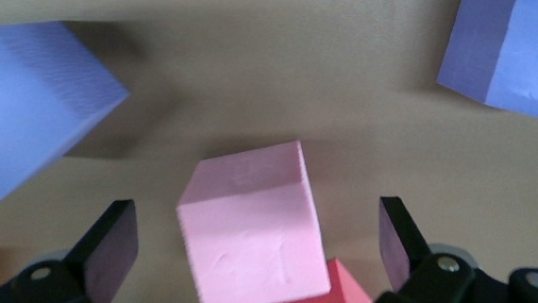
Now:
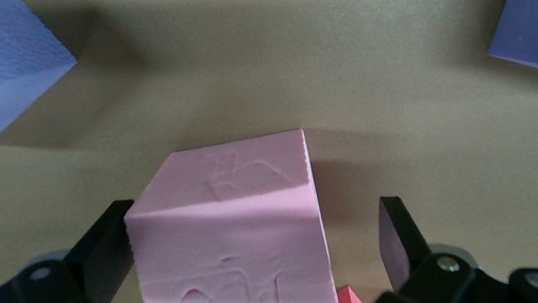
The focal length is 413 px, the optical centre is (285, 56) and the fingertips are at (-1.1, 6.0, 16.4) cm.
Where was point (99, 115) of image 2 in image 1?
[146, 132]
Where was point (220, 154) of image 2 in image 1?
[238, 161]
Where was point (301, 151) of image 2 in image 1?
[298, 158]
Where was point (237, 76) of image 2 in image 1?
[249, 101]
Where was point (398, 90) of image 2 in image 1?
[369, 109]
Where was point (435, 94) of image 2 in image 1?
[397, 111]
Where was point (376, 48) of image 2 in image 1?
[353, 79]
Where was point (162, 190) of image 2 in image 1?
[201, 188]
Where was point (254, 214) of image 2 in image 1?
[265, 204]
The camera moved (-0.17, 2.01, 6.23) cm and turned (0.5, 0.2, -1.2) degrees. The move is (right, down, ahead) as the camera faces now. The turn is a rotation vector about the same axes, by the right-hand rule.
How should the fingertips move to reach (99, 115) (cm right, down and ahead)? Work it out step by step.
In image 1: (146, 132)
Lens distortion: small
Without the rotation = (146, 132) rotated by (-0.5, -0.2, 1.2) degrees = (143, 133)
Disparity in x = 143 - 99 = 44 px
Pixels from centre = 143 - 285 = -142 px
Depth = (focal length × move right - pixels from centre × move ahead) / disparity = (413 × (-0.17) - (-142) × 6.23) / 44 = (-70.21 - (-884.66)) / 44 = 814.45 / 44 = 18.5 cm
Right of the camera = (x - centre x) × depth / focal length = (99 - 285) × 18.5 / 413 = -8.3 cm
Down from the camera = (y - centre y) × depth / focal length = (115 - 56) × 18.5 / 413 = 2.6 cm
From the fingertips = (right, down, depth) - fingertips = (-8.3, 2.6, 18.5) - (-1.1, 6.0, 16.4) = (-7.2, -3.4, 2.1) cm
Between the fingers? no
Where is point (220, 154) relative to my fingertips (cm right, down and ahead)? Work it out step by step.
In image 1: (238, 161)
Lens distortion: small
Without the rotation = (238, 161) rotated by (-0.5, -0.2, 1.2) degrees = (234, 164)
Disparity in x = 234 - 220 = 14 px
Pixels from centre = 234 - 285 = -51 px
Depth = (focal length × move right - pixels from centre × move ahead) / disparity = (413 × (-0.17) - (-51) × 6.23) / 14 = (-70.21 - (-317.73)) / 14 = 247.52 / 14 = 17.7 cm
Right of the camera = (x - centre x) × depth / focal length = (220 - 285) × 17.7 / 413 = -2.8 cm
Down from the camera = (y - centre y) × depth / focal length = (154 - 56) × 17.7 / 413 = 4.2 cm
From the fingertips = (right, down, depth) - fingertips = (-2.8, 4.2, 17.7) - (-1.1, 6.0, 16.4) = (-1.7, -1.8, 1.3) cm
Between the fingers? no
